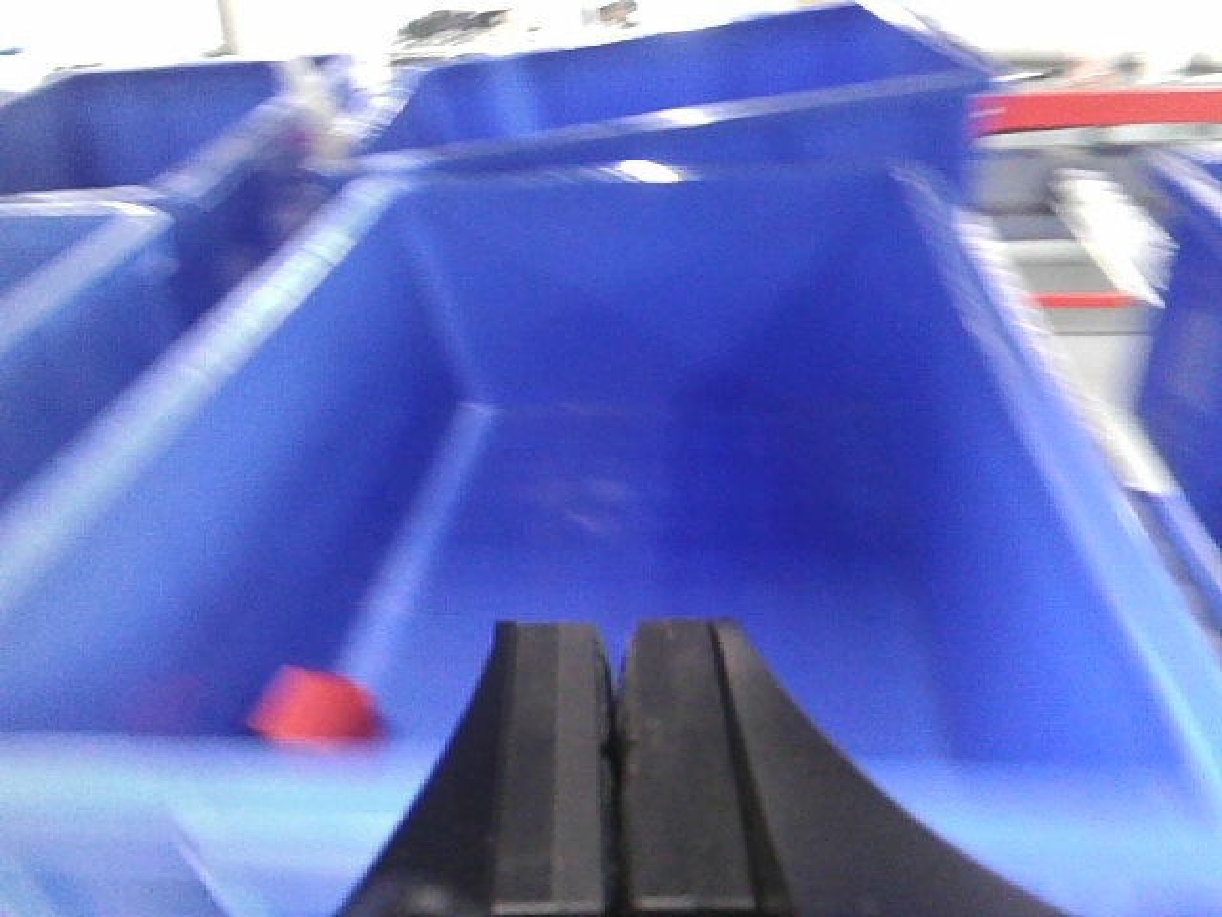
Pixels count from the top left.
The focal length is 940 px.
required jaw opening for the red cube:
3.3cm
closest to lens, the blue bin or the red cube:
the red cube
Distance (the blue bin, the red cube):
37.6cm
